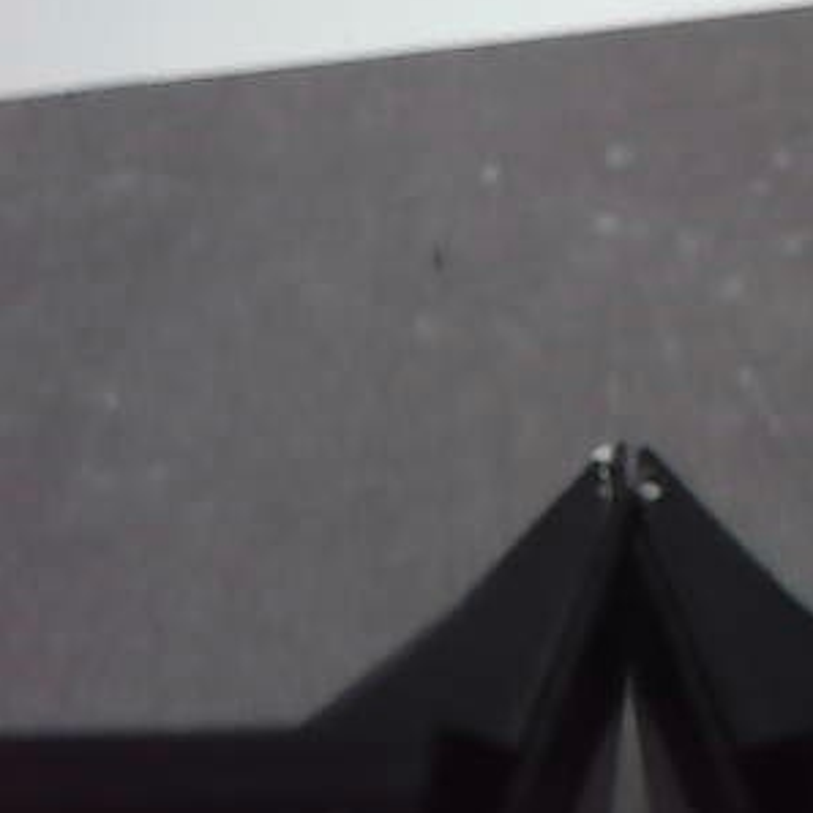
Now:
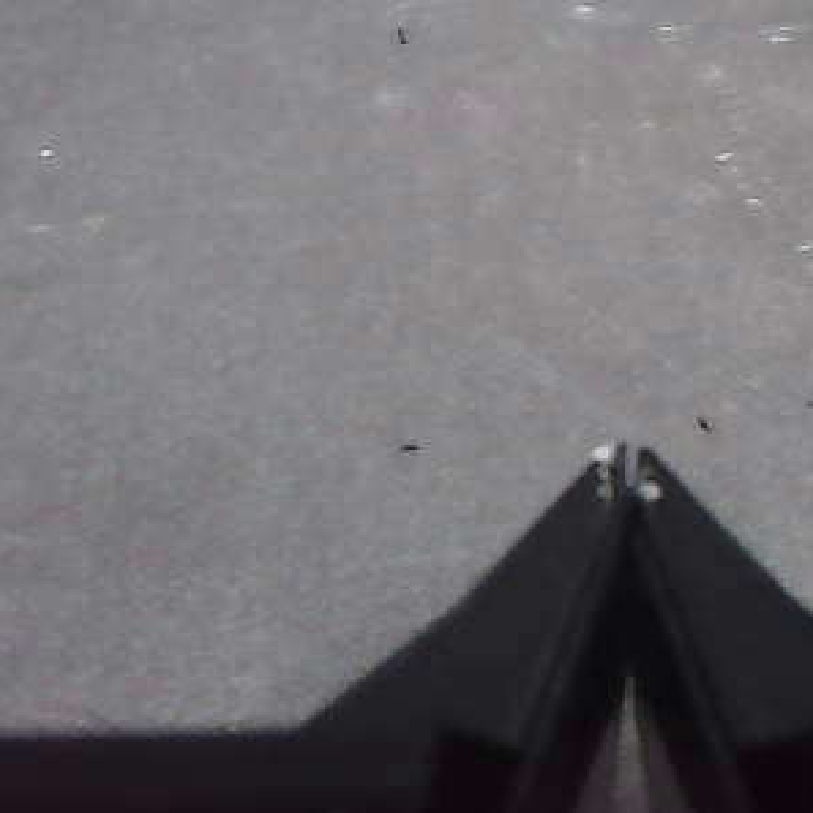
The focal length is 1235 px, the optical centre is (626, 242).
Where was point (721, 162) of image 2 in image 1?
[743, 384]
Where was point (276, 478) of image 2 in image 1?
hidden
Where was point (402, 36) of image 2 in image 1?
[438, 259]
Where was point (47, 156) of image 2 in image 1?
[112, 402]
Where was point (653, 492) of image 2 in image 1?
on the gripper
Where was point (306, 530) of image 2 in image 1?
hidden
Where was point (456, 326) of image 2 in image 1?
hidden
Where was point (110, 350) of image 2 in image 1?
[178, 610]
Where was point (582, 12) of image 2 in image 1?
[606, 225]
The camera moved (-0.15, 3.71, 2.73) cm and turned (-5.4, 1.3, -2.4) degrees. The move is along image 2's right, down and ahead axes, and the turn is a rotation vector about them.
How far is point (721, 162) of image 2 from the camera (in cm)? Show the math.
In image 1: (743, 384)
Lens distortion: small
With the camera's turn undone = (743, 384) rotated by (5.4, -1.3, 2.4) degrees = (711, 271)
Parallax in y = 271 − 162 = 109 px
Pixels from centre = 271 − 242 = 29 px
Depth = (focal length × move down − pixels from centre × move ahead) ÷ parallax = (1235 × 3.71 − 29 × 2.73) ÷ 109 = (4581.85 − 79.17) ÷ 109 = 4502.68 ÷ 109 = 41.3 cm
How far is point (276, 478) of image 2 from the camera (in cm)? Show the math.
In image 1: hidden, so can't triangulate
Depth ≈ 29.2 cm
